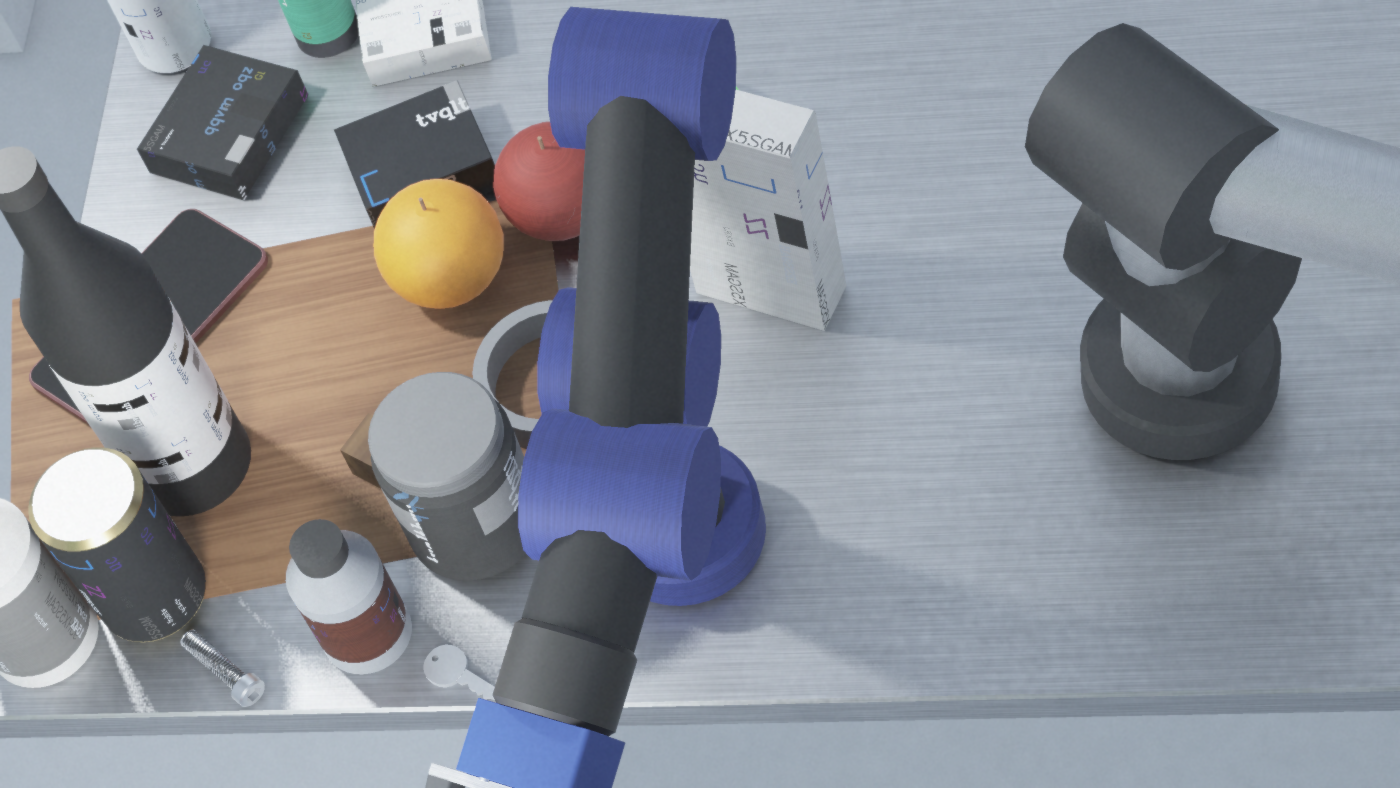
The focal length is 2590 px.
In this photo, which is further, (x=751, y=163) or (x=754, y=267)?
(x=754, y=267)

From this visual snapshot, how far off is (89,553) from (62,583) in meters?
0.066

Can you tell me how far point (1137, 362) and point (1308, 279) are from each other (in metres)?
0.147

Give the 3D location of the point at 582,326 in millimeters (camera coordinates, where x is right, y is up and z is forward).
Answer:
(-56, 32, 1244)

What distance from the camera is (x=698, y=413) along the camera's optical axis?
1340 mm

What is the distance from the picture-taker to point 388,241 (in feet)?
5.154

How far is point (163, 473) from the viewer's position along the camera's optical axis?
1.522 meters

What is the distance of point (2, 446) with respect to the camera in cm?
275.2

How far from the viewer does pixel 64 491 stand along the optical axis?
1.440 metres

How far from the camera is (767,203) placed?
1.471m

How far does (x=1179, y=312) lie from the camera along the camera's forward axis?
1365 mm

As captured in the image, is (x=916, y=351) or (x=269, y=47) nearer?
(x=916, y=351)

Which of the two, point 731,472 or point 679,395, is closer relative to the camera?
point 679,395

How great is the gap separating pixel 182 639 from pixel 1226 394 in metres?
0.617

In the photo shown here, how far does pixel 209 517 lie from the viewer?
61.52 inches

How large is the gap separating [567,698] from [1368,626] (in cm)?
48.5

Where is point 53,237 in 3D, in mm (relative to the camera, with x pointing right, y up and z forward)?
(-340, 82, 1363)

